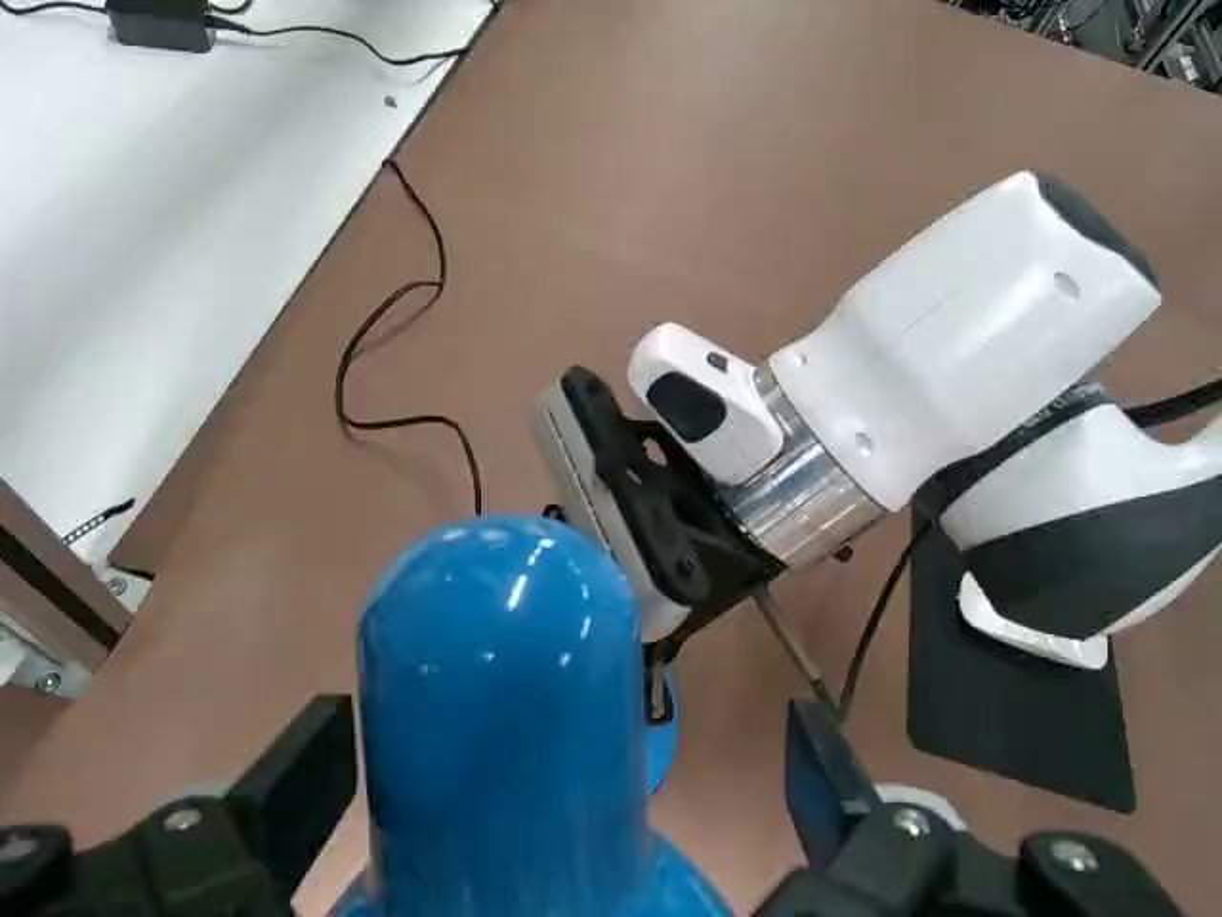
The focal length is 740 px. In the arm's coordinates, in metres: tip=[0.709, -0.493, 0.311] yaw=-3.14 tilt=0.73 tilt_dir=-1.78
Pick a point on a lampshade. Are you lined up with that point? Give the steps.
Lampshade: at (501, 660)
Spot straight below the gripper: (575, 709)
Offset right in the picture ~ -0.017 m
Offset up in the picture ~ -0.005 m, after correcting for the viewing angle (in raw pixels, the point is above the landing spot)
Picture right, in the arm's axes = (cos(yaw), sin(yaw)) = (cos(-3.14), sin(-3.14)) = (-1.000, -0.002)
Picture up, in the arm's axes = (-sin(yaw), cos(yaw)) = (0.002, -1.000)
Move = offset right * picture right + offset up * picture up = -0.017 * (-1.000, -0.002) + (-0.005) * (0.002, -1.000) = (0.017, 0.005) m
Target = tip + move = (0.709, -0.493) + (0.017, 0.005) = (0.726, -0.488) m
Distance to move = sqrt(0.017**2 + 0.005**2) = 0.018 m
Lined up (within 0.02 m)? 0.018 < 0.02, so yes
